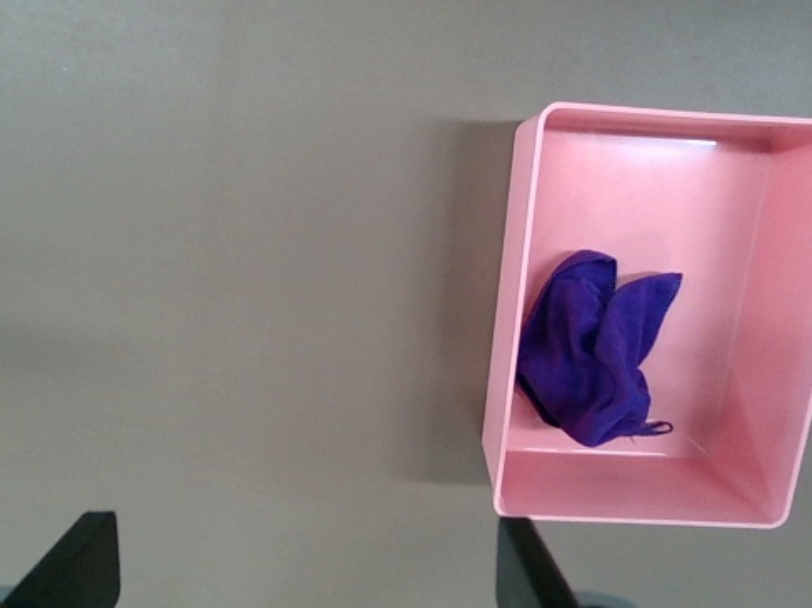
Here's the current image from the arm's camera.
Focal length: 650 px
**Question:** Straight-line distance, gripper fingertips to the purple cloth at (589, 335)? Round it.
**Answer:** 43 centimetres

